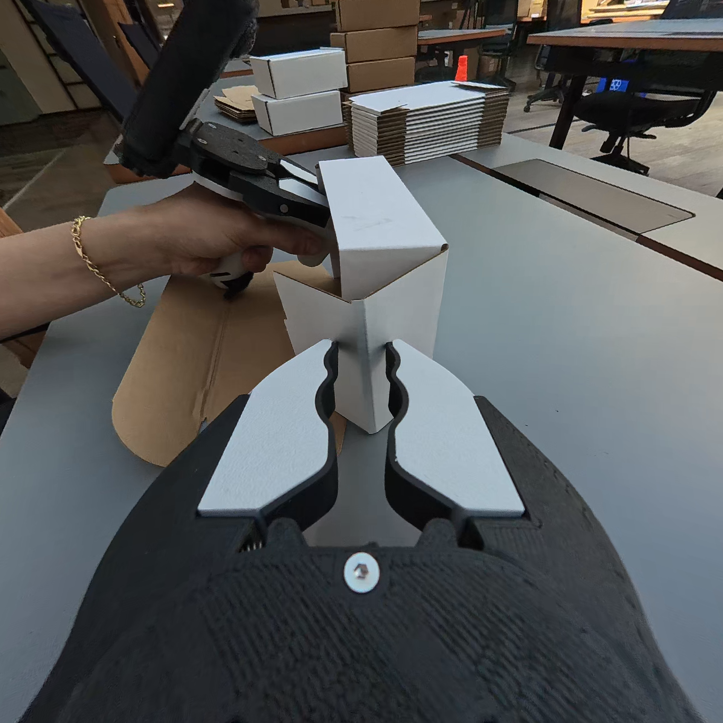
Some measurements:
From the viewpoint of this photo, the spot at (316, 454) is 7.5 centimeters away.
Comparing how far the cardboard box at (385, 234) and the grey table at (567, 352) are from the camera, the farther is the grey table.
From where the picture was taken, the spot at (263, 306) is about 28.6 centimeters away.
